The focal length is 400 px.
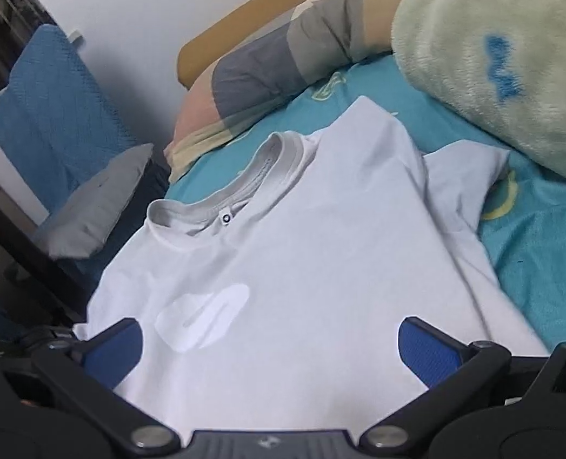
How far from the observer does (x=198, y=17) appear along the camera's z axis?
97.3 centimetres

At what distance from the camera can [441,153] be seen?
30.0 cm

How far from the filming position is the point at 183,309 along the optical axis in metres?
0.364

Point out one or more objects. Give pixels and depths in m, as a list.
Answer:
- fleece blanket (562, 80): 0.181 m

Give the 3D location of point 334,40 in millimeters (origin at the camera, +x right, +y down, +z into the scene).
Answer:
(78, -282, 549)

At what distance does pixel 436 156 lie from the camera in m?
0.303

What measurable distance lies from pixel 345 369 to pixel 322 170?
192 mm

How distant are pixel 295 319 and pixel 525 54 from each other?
0.770 ft

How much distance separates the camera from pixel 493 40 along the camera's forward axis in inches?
8.84

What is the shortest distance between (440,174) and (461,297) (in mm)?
114

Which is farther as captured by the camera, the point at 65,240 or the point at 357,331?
the point at 65,240

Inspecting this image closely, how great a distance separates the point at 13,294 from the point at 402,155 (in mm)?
1462

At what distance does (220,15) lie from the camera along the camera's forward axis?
0.955 meters

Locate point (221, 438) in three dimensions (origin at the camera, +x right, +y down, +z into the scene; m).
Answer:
(-0.010, 0.033, 0.057)

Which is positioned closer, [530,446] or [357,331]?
[530,446]

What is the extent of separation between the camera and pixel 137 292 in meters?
0.448

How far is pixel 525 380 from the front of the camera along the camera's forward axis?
0.256 feet

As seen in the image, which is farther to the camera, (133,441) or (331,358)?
(331,358)
